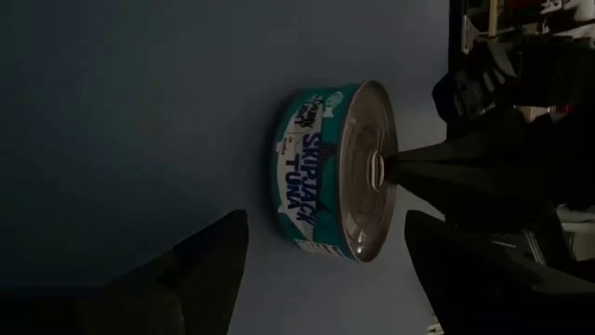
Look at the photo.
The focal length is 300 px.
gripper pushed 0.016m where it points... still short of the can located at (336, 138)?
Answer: yes
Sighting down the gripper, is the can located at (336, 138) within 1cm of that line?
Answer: no
